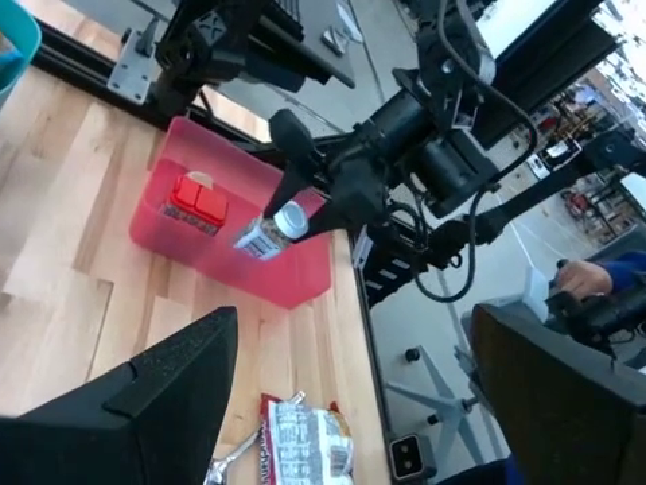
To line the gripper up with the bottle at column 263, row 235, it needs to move 7.2 cm left.
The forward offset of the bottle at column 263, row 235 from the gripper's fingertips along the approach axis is 36.5 cm.
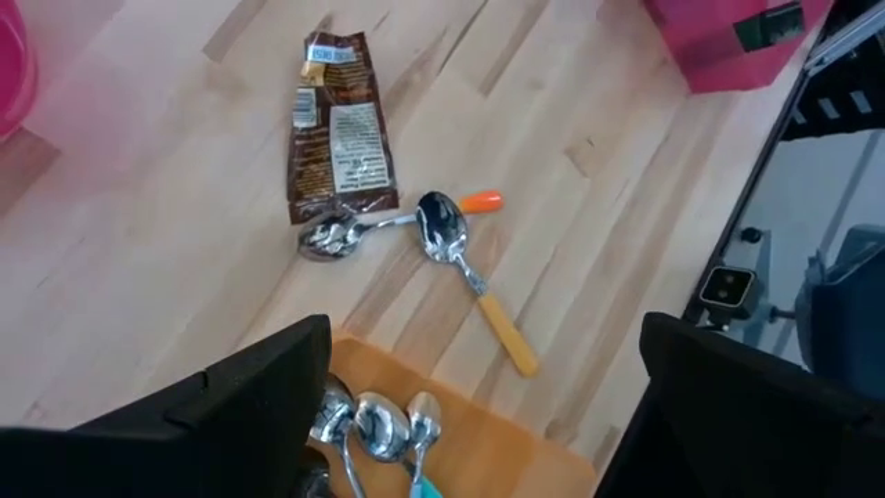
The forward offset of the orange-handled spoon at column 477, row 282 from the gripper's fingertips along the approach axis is 24.0 cm.
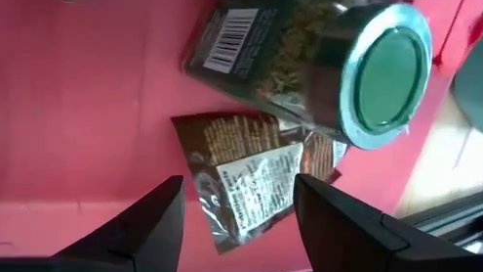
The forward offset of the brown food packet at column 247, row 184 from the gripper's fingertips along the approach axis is 7.5 cm.
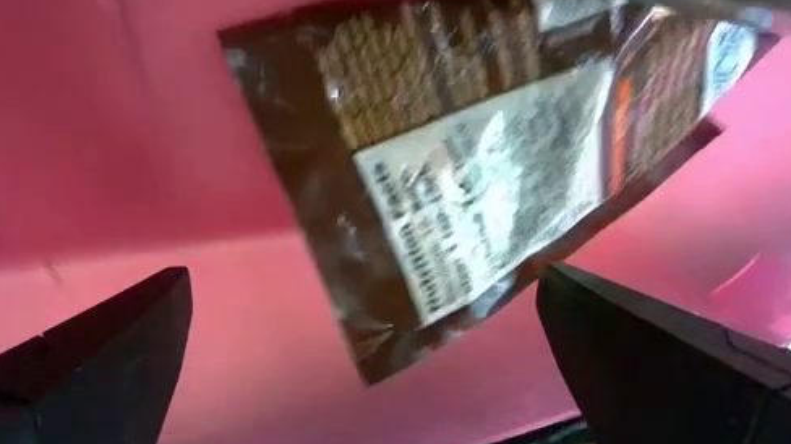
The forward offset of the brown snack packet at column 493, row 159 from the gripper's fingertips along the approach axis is 2.1 cm.
